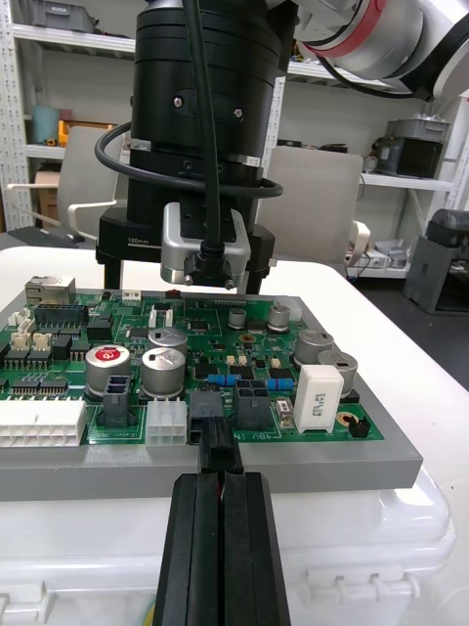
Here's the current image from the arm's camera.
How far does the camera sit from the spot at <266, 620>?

7.1 cm

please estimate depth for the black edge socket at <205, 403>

14.4 cm

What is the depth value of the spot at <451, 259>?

229.7 cm

